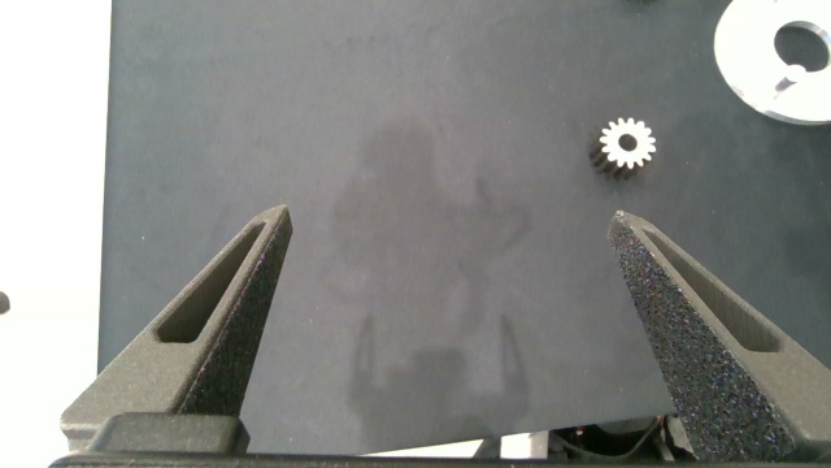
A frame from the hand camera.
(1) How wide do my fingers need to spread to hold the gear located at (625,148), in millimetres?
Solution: 41
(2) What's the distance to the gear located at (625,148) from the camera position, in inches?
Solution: 13
